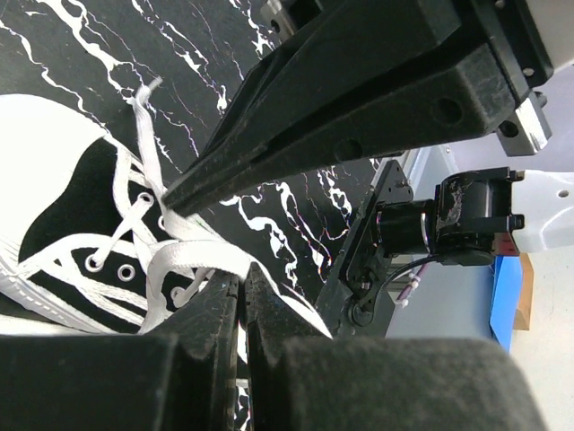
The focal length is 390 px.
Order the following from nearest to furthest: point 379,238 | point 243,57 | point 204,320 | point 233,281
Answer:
point 204,320, point 233,281, point 243,57, point 379,238

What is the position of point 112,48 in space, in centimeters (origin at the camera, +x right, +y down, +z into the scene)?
(-11.5, -11.1, 24.5)

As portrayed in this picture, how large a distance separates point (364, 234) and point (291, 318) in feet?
1.219

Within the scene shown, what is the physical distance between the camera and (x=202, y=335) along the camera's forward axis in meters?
0.075

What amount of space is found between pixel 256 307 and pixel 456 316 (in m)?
0.640

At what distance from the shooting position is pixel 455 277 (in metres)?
0.663

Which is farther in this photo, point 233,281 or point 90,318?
point 90,318

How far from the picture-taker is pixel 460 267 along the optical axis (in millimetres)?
688

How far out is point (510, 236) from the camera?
0.366 metres

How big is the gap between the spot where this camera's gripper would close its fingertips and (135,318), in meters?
0.083

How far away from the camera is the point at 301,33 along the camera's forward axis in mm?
140

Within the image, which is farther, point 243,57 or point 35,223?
point 243,57

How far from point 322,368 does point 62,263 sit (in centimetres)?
17.7

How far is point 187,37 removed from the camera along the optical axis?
294mm

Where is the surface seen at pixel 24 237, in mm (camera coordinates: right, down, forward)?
(-118, 10, 163)

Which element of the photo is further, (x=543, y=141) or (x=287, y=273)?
(x=287, y=273)

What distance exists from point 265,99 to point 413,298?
473 mm

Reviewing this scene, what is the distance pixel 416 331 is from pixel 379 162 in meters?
0.233

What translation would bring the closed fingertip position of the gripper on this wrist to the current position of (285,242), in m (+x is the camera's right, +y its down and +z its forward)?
(0.016, 0.006, 0.207)

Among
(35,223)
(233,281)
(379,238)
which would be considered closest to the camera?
(233,281)

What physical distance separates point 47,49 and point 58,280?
0.138 meters

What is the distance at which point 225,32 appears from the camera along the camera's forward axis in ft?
1.065

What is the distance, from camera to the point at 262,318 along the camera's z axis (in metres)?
0.087

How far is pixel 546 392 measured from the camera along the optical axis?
2.039m

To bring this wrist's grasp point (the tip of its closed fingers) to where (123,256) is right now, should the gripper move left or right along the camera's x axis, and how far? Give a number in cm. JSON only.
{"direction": "left", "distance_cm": 6.5}

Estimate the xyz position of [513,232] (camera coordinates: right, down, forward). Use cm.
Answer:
(20.0, 1.5, 36.4)

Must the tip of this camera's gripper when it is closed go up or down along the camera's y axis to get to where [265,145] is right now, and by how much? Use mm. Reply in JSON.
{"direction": "up", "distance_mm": 44}
